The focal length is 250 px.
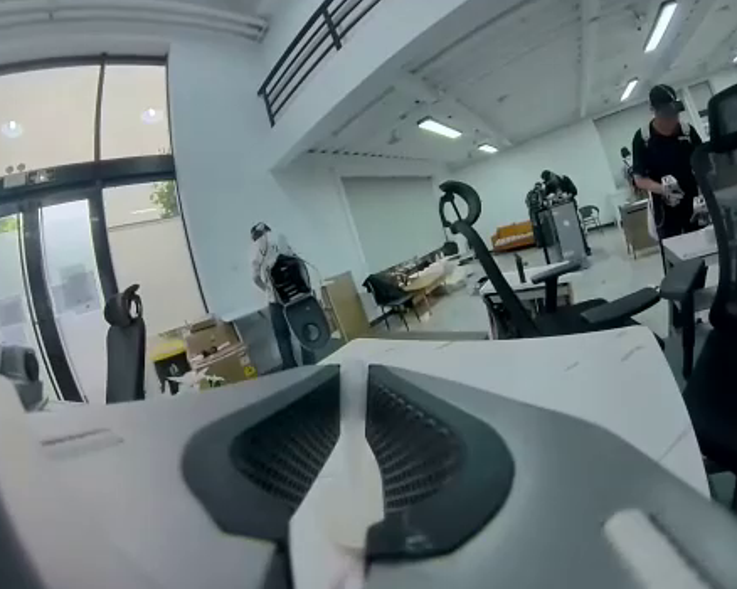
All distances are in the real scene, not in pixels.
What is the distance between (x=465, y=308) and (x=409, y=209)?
8.261 ft

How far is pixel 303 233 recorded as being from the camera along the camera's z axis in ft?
10.560

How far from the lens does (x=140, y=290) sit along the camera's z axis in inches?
84.32

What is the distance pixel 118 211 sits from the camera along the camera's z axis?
6.329ft

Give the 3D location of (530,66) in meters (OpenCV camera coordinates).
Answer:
(2.020, -2.580, 1.975)

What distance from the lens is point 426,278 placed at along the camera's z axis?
13.290 ft

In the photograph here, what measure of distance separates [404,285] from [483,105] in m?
3.025

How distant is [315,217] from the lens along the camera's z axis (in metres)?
3.359

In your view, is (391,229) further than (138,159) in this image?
Yes

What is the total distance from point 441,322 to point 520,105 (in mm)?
3662

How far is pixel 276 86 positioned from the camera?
245.5 cm

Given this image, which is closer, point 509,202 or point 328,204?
point 328,204

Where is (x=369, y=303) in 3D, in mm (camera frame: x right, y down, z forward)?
(14, 145, 3904)

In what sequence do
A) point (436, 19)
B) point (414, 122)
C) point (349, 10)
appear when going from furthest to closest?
point (414, 122)
point (349, 10)
point (436, 19)

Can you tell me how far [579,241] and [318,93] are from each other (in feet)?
12.474

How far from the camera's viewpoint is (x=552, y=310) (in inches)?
42.47

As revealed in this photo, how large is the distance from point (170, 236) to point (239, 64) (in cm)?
263.9

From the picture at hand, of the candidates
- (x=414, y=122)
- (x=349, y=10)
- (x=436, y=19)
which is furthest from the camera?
(x=414, y=122)

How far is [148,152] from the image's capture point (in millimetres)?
2043

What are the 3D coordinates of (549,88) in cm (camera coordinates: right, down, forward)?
(278.7, -288.6, 254.3)

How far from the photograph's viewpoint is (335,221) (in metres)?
3.607

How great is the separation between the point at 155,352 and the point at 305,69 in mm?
3428

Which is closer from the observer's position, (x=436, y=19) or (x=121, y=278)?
(x=436, y=19)
